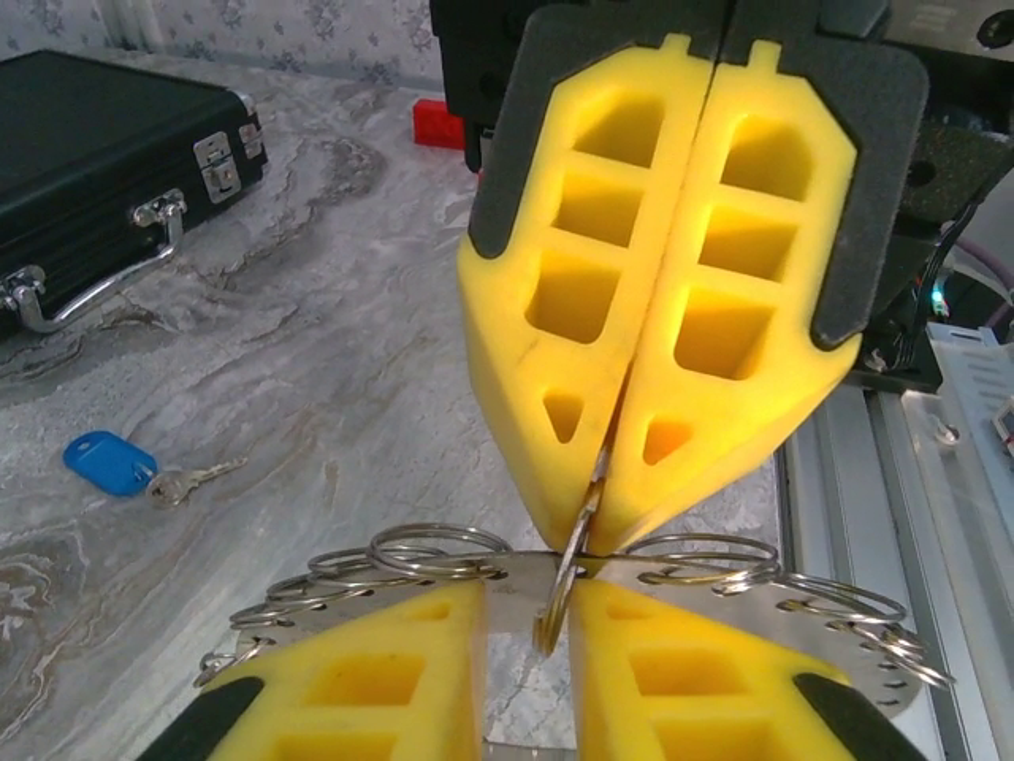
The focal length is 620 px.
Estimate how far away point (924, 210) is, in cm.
11.4
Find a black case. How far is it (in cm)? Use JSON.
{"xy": [118, 154], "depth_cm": 34.7}
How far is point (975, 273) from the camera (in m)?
0.419
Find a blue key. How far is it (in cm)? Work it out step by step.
Location: (106, 460)
Edge pixels: (96, 486), (123, 441)
Apparent span = sqrt((123 - 96)**2 + (486 - 441)**2) = 52 px
True span ~ 2.2 cm
Depth = focal length * true span / apparent span = 620 * 2.2 / 52 = 26.2 cm
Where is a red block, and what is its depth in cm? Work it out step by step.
Location: (438, 127)
Edge pixels: (438, 100), (438, 146)
Apparent span = 146 - 100 = 46 px
True span ~ 3.6 cm
Depth = focal length * true span / apparent span = 620 * 3.6 / 46 = 48.5 cm
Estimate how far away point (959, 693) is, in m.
0.223
